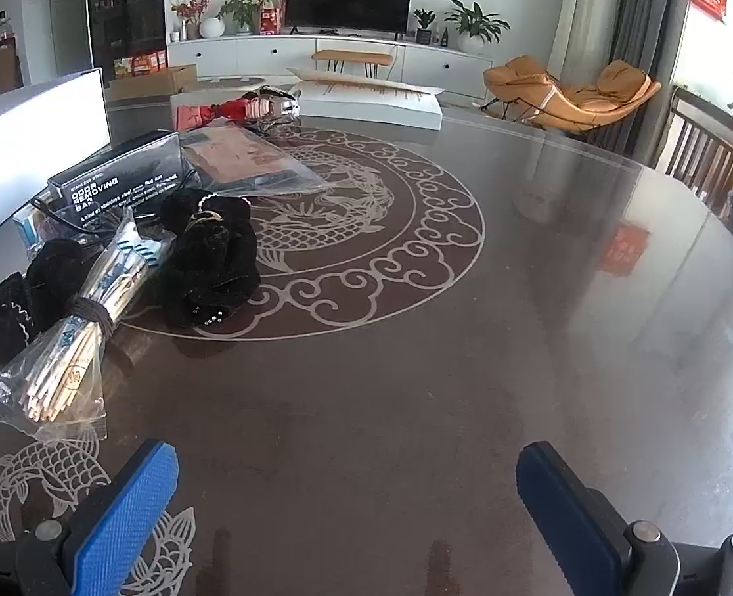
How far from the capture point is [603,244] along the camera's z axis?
1.011ft

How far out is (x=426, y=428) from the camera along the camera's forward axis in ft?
0.541

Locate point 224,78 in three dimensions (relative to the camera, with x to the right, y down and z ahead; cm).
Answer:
(-104.9, -170.1, 264.3)

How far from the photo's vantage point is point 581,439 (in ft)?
0.542

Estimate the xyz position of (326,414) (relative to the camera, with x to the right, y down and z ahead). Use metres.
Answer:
(-0.016, 0.049, 0.164)

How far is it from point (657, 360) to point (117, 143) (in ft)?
1.847

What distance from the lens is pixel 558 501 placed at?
0.081 metres

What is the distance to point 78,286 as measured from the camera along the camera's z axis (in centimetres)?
18.1

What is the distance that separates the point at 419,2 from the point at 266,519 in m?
3.111

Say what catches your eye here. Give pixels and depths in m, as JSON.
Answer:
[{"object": "stick bag", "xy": [67, 370], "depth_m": 0.151}]

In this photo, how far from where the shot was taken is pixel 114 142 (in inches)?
15.69

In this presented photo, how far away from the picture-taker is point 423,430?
16.4cm

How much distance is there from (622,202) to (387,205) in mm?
300

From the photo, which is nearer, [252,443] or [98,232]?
[252,443]

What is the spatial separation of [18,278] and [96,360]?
0.075 metres

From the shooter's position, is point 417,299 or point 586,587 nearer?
point 586,587

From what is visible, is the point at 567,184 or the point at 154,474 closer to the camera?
the point at 154,474

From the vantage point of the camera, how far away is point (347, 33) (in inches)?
99.95
